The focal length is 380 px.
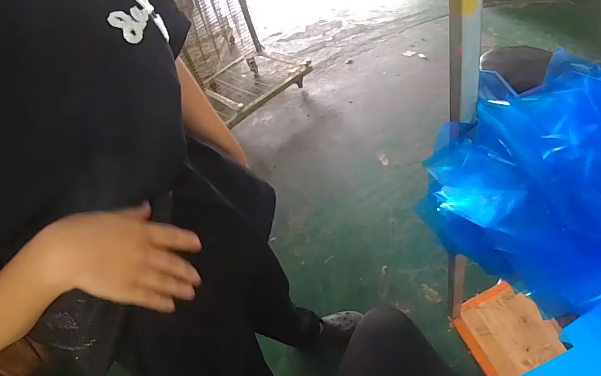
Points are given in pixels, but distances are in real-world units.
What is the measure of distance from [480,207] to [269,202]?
322 mm

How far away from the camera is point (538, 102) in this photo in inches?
17.14

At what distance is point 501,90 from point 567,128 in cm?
12.4

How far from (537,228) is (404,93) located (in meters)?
1.731

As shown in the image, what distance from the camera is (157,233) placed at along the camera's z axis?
1.104ft

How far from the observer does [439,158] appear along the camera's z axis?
488mm

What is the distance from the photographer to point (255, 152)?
2021 millimetres

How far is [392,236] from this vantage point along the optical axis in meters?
1.389

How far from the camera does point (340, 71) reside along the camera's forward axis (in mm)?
2301

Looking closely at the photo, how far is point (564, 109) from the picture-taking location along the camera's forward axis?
40.5 cm

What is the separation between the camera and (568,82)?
0.420m

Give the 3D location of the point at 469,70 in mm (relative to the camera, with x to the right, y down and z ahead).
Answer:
(198, -152, 427)

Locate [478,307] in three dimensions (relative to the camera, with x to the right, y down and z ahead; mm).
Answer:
(501, 341, 969)

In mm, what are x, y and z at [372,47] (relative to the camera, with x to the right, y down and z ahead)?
(431, -953, 2434)

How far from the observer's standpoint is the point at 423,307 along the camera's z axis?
1161 millimetres
